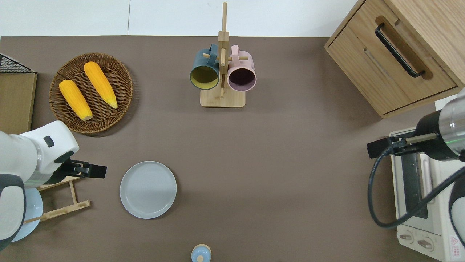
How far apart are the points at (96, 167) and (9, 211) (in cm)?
20.0
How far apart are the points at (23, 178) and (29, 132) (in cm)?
8.2
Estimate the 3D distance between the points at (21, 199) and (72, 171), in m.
0.156
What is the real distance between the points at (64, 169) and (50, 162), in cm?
7.1
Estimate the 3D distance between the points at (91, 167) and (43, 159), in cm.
11.0
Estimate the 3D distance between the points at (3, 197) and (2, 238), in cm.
5.5
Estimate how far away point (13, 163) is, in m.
0.359
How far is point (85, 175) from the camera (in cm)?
51.1
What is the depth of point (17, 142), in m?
0.380
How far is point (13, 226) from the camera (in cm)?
34.3
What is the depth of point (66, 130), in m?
0.444
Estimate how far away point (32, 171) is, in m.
0.398
